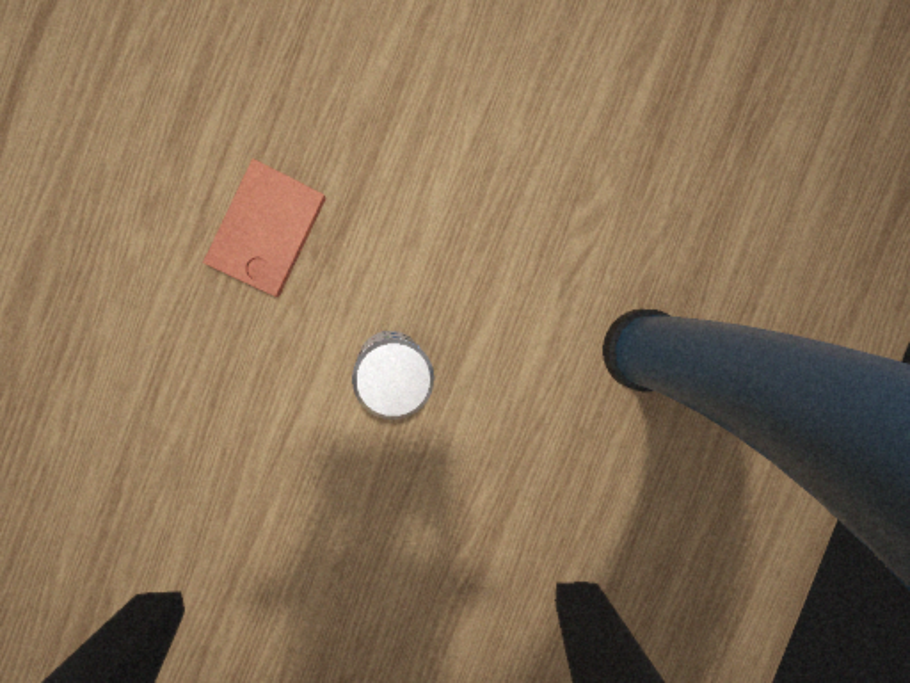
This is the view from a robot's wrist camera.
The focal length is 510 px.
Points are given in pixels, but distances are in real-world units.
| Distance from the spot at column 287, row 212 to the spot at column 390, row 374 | 7.8 inches |
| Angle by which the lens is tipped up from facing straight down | 10 deg |
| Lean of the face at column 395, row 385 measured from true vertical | 90 deg |
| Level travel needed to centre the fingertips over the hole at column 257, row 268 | 5.3 inches |
